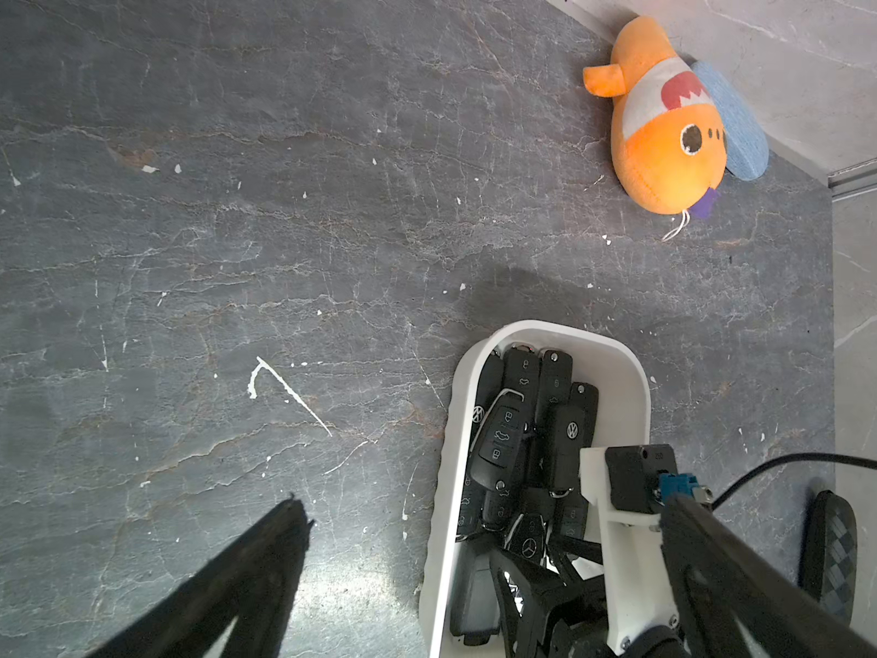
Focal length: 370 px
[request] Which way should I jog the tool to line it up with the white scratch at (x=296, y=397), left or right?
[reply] left
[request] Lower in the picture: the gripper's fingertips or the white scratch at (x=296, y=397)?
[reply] the gripper's fingertips
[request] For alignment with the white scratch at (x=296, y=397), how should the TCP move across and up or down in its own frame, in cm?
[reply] left by 12.8 centimetres, down by 7.2 centimetres
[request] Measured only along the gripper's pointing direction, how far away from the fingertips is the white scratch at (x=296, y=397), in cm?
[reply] 13.8 centimetres
